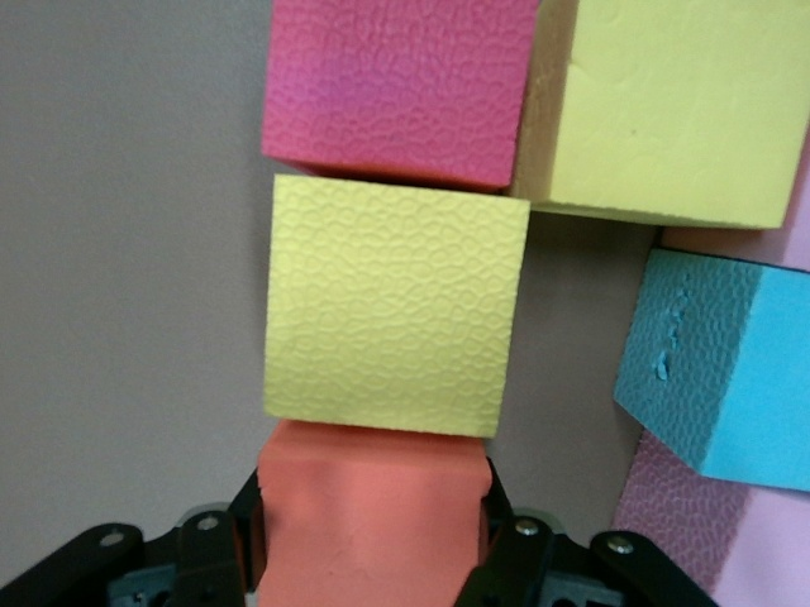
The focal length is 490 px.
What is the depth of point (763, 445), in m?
0.131
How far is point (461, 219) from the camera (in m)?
0.113
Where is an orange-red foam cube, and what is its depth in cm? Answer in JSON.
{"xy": [375, 505], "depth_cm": 12.4}
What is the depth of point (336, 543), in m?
0.127
